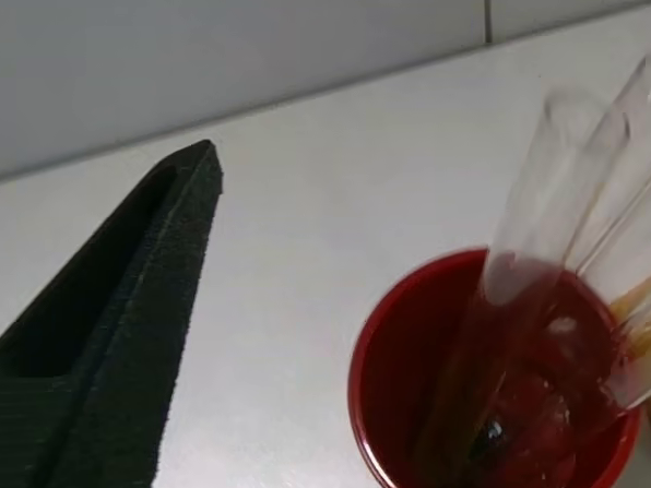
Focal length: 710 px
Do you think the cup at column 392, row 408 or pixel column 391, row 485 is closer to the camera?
Pixel column 391, row 485, it seems.
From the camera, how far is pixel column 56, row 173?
387 mm from the camera.
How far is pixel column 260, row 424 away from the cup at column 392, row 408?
The distance is about 86 mm.
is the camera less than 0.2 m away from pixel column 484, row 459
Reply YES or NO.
NO
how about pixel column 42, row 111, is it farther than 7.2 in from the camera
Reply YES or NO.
YES
